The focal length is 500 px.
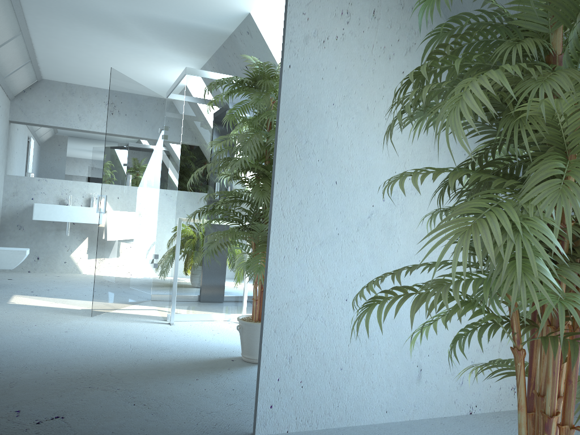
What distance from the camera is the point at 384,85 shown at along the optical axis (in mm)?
2281

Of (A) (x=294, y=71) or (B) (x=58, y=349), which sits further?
(A) (x=294, y=71)

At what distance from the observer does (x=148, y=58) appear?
190 cm

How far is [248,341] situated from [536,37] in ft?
4.87

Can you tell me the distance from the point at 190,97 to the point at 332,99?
0.62 metres

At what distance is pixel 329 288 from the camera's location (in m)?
2.19

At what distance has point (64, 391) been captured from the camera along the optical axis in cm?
180

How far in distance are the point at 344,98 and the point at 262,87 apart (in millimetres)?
373

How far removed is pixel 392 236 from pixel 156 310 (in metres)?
1.09

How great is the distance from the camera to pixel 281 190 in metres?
2.10

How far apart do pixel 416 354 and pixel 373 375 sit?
0.80 ft

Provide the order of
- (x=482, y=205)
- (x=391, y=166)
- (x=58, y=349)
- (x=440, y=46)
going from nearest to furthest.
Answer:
(x=482, y=205)
(x=440, y=46)
(x=58, y=349)
(x=391, y=166)

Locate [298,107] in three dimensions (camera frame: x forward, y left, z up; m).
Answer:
(2.12, -0.04, 0.46)

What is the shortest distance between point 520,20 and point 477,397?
75.7 inches

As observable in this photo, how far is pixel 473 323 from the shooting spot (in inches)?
53.2

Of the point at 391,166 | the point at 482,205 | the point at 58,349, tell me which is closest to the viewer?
the point at 482,205

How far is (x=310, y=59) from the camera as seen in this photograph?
2.13m

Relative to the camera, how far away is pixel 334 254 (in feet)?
7.21

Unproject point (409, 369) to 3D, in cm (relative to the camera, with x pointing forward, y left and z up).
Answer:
(236, -56, -72)

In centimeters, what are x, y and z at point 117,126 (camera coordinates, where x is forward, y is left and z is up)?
(186, 64, 34)

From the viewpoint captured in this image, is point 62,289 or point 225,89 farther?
point 225,89

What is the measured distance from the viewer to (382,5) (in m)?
2.27

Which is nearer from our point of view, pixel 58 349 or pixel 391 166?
pixel 58 349
